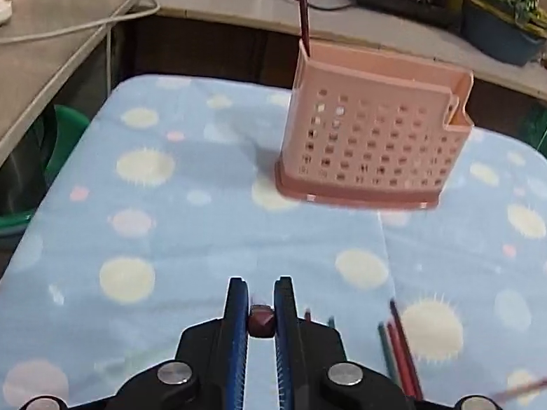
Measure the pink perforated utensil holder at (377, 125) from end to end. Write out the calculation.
Real span ≈ 16.0 cm
Endpoints: (364, 206), (390, 52)
Span in the image = √((390 − 364)² + (206 − 52)²) = 156 px
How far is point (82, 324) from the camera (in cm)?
28.7
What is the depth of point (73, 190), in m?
0.39
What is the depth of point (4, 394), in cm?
22.9
